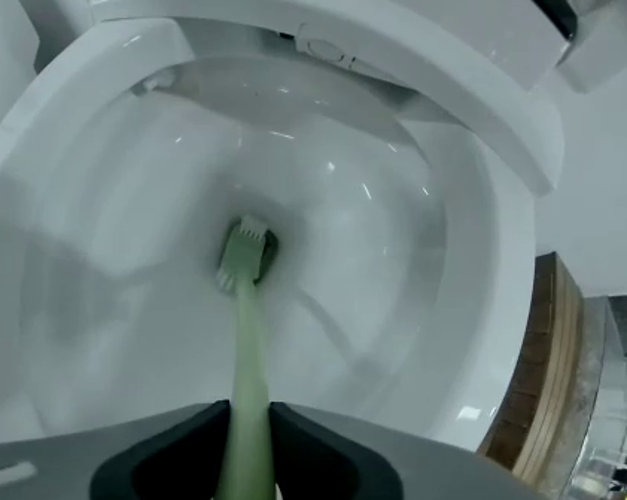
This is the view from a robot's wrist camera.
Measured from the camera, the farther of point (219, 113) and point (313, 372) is point (219, 113).
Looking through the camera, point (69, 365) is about 0.093 metres away.
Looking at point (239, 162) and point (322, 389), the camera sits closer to point (322, 389).
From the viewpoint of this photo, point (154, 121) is 0.186 metres away.
